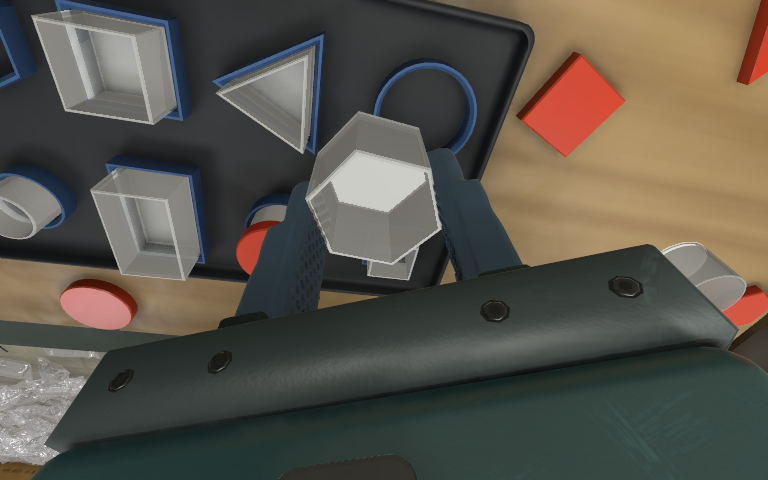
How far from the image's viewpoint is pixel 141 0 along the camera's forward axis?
0.183 meters

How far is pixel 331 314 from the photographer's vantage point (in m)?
0.068

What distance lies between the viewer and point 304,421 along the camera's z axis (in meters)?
0.052

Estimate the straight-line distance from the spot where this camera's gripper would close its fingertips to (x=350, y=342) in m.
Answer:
0.098

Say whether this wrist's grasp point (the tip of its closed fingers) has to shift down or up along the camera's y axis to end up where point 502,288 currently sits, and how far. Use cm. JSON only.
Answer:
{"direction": "down", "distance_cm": 3.2}

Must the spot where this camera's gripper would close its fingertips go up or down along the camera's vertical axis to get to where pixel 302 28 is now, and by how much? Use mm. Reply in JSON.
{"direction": "up", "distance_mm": 92}

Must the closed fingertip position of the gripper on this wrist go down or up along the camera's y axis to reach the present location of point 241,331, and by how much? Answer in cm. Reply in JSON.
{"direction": "down", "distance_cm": 4.1}

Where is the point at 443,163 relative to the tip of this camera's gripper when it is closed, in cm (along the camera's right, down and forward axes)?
(2.5, -0.5, -2.2)

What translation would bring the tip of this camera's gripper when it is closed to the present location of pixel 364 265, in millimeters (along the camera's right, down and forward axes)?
(-13, 45, 149)

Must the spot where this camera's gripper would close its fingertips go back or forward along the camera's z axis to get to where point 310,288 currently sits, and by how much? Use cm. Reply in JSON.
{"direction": "back", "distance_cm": 3.7}

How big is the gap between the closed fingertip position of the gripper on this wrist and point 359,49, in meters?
0.099

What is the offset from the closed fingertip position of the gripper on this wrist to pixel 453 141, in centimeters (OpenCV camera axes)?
(4.9, -4.1, 8.0)

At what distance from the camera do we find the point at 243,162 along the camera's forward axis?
0.784ft

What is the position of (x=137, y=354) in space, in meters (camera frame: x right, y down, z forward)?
(-0.050, 0.023, 0.072)

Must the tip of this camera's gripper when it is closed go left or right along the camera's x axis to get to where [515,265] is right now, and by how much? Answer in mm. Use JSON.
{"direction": "right", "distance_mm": 34}

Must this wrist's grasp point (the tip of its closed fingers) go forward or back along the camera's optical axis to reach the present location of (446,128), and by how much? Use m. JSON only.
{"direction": "forward", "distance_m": 0.080}

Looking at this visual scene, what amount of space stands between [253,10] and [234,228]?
0.148 m

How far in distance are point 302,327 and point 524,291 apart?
4.1 cm

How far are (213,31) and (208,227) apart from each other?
13.6 cm

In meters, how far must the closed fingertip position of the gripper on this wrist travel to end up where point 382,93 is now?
0.080
